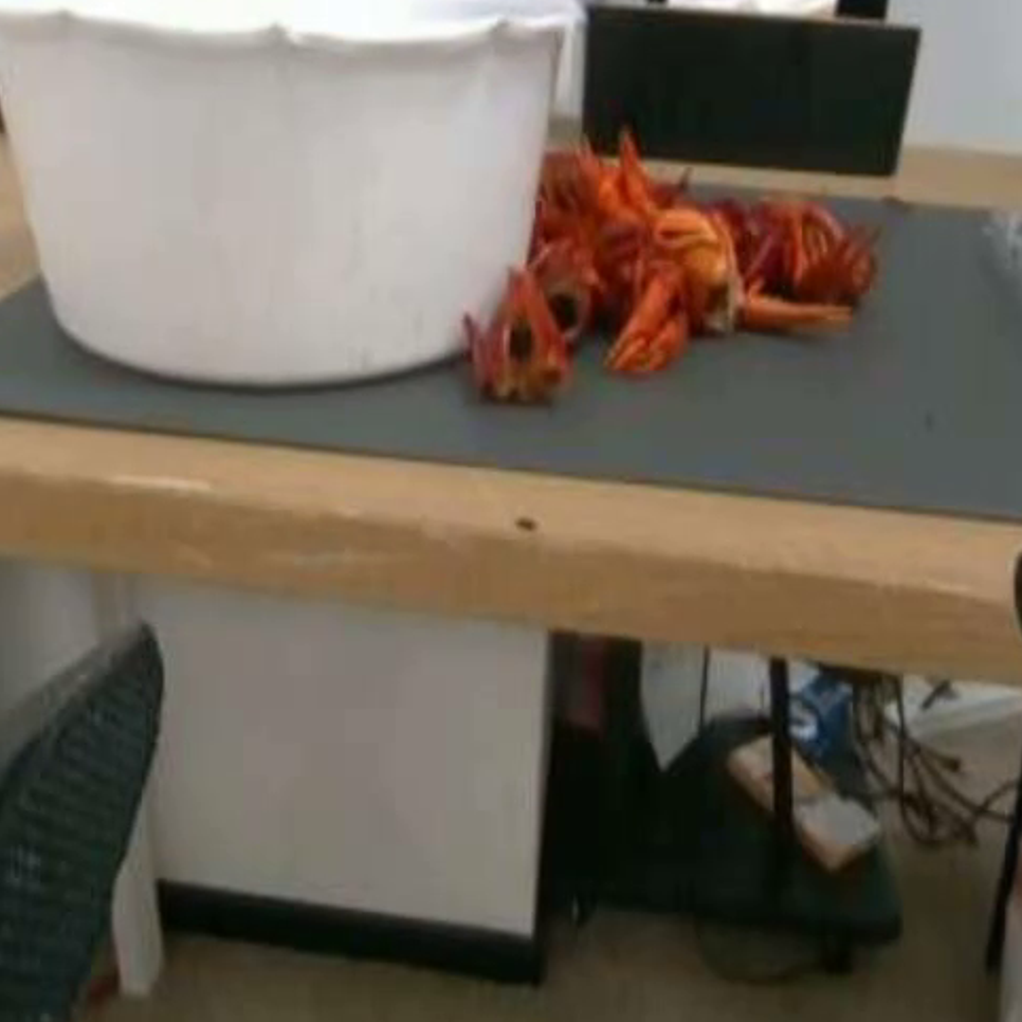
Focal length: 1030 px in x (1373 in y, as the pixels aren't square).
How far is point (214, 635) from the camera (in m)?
1.125
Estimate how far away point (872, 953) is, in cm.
128.2
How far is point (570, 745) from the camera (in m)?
1.344
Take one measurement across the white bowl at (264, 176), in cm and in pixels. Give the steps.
True span ≈ 17.7 cm
Edges: (20, 176), (536, 176)
Apparent span = 536 − 20 = 516 px
